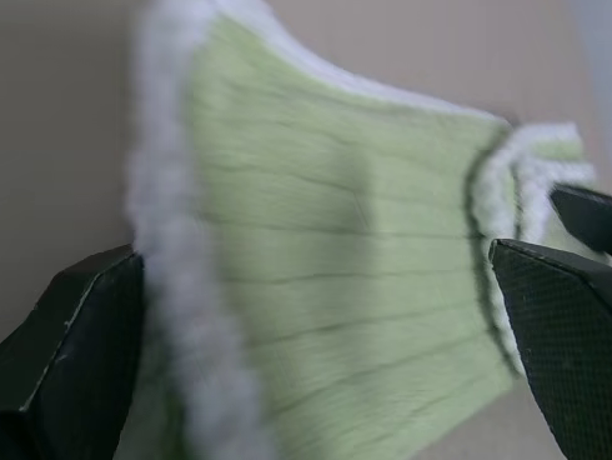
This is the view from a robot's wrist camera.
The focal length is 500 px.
the spot at pixel (362, 125) observed depth (cm) = 14.6
distance from camera to the spot at pixel (29, 153) (cm) = 8.2
depth to the spot at pixel (502, 279) (cm) = 10.3
lens-to-spot at pixel (257, 115) distance (cm) = 11.0
the spot at pixel (294, 350) camera range (cm) = 10.3
the spot at pixel (327, 419) z-depth (cm) = 10.6
